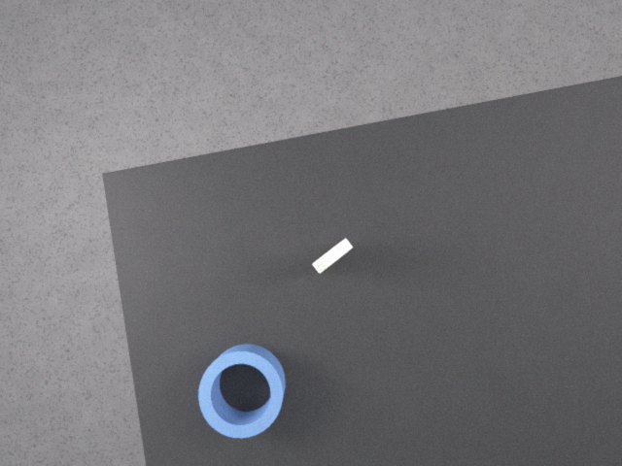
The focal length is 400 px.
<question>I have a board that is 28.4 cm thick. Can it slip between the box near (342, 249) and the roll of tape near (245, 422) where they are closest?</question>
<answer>no</answer>
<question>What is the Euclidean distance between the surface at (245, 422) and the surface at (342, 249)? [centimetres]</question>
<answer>25.8</answer>
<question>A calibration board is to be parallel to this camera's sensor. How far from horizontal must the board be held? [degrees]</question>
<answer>5</answer>
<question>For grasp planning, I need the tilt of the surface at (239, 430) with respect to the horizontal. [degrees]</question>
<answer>2</answer>
